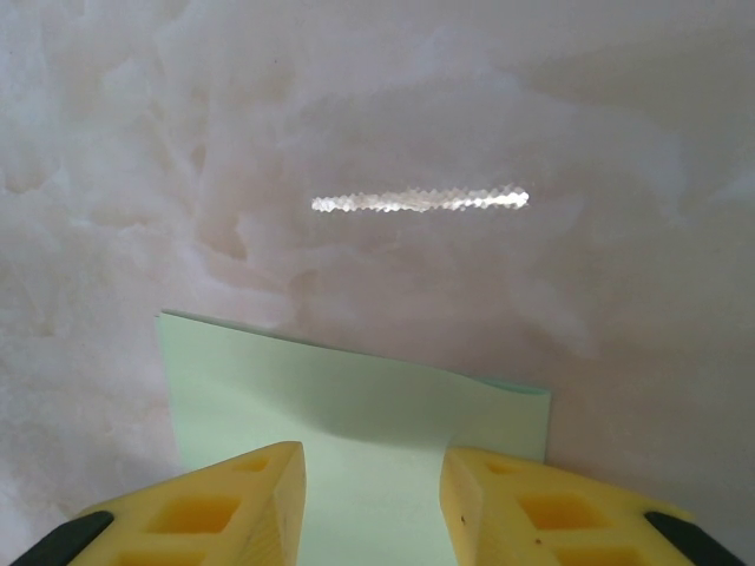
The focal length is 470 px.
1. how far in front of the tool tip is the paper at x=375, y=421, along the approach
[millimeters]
6 millimeters.
